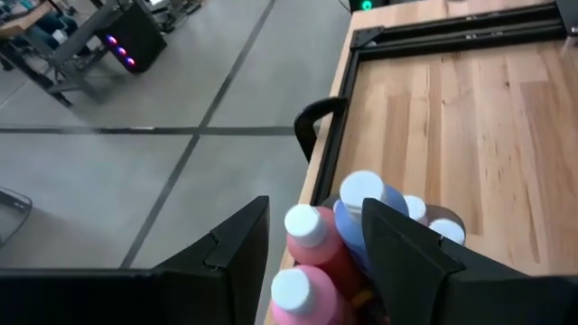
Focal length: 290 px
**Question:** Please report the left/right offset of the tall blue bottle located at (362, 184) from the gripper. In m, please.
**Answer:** 0.034m to the right to line up with the tall blue bottle located at (362, 184).

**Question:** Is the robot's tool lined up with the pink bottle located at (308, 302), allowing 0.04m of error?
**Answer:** no

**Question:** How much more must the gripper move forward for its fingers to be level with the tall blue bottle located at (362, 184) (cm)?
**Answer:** The tall blue bottle located at (362, 184): 6.8cm.

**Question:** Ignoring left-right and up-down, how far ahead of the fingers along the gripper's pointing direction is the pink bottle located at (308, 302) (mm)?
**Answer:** Roughly 47mm ahead of the tips.

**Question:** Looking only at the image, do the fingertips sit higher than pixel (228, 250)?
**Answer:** Yes.

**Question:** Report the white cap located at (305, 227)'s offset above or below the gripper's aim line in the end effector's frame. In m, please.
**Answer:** The gripper's vertical error to the white cap located at (305, 227), expressed in its own frame, is 0.060m down.

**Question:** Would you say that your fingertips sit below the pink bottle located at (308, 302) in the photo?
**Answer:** No.

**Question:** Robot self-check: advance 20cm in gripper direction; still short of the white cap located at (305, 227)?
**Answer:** no

